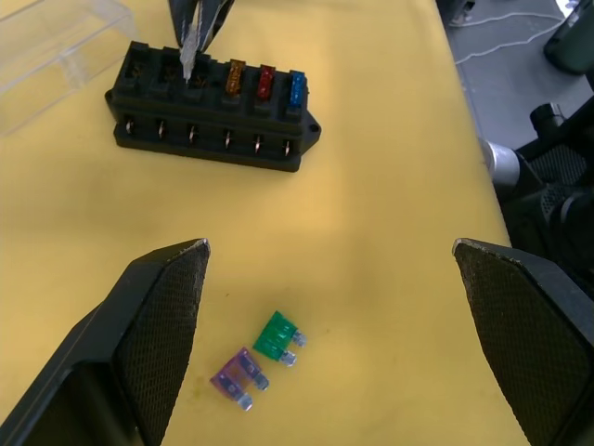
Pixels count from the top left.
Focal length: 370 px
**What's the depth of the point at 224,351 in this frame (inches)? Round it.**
About 5 inches.

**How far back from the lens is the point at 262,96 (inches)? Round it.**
About 7 inches.

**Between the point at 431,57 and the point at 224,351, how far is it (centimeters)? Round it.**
About 23 centimeters.

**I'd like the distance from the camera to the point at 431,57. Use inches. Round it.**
About 10 inches.

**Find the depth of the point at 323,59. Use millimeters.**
About 226 millimeters.

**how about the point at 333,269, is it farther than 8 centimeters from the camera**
Yes.

